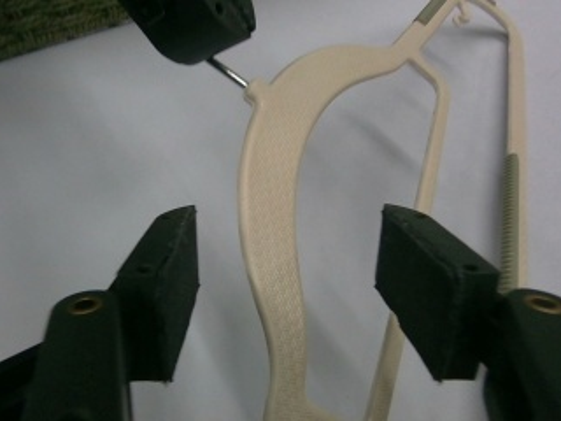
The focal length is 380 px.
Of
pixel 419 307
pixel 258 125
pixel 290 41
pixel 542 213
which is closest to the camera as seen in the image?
pixel 419 307

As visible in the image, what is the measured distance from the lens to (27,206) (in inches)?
6.60

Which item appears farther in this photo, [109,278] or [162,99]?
[162,99]

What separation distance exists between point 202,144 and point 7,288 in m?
0.11

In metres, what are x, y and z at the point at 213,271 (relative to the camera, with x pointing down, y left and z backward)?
(0.025, 0.028, -0.155)

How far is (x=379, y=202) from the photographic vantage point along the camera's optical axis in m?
0.18

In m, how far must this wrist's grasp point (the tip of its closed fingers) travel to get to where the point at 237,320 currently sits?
0.05

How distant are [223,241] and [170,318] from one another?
0.09 metres

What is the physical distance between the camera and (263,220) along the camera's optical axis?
0.10 m

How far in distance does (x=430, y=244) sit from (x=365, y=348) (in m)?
0.07

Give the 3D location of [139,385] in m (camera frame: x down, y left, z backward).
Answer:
(0.060, 0.049, -0.128)

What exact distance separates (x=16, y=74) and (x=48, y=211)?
0.11 m

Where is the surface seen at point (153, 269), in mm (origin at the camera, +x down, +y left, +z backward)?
(11, 24, -71)

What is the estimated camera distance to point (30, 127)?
0.20 m

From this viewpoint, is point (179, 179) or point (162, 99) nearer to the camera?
point (179, 179)

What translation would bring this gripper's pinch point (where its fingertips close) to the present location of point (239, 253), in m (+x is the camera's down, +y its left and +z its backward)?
(0.010, 0.019, -0.048)

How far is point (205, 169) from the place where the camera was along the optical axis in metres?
0.18

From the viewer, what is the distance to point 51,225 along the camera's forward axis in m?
0.16

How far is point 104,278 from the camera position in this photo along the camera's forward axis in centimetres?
15.1

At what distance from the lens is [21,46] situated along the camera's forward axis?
227mm

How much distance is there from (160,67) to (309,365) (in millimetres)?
191

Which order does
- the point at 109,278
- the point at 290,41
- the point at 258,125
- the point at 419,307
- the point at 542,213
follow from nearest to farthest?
the point at 419,307 < the point at 258,125 < the point at 109,278 < the point at 542,213 < the point at 290,41

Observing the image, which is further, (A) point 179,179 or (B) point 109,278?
(A) point 179,179

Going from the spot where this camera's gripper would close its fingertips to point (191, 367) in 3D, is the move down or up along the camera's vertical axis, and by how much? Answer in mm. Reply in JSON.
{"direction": "down", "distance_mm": 48}

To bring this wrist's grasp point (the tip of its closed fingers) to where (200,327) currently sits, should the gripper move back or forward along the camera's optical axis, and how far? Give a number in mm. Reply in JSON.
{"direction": "forward", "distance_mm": 29}

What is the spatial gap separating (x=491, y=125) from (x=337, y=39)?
0.11 metres

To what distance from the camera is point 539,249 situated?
0.557 feet
